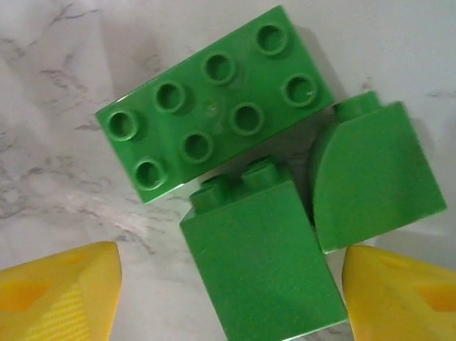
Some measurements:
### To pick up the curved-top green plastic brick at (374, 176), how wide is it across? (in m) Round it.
Around 0.03 m across.

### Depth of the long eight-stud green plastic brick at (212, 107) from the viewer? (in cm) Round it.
Its depth is about 10 cm.

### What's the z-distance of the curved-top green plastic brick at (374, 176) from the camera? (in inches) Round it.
I'd say 3 in.

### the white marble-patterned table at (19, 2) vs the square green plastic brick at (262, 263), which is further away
The white marble-patterned table is deeper.

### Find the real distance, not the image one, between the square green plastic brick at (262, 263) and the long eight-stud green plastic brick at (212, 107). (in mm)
43 mm

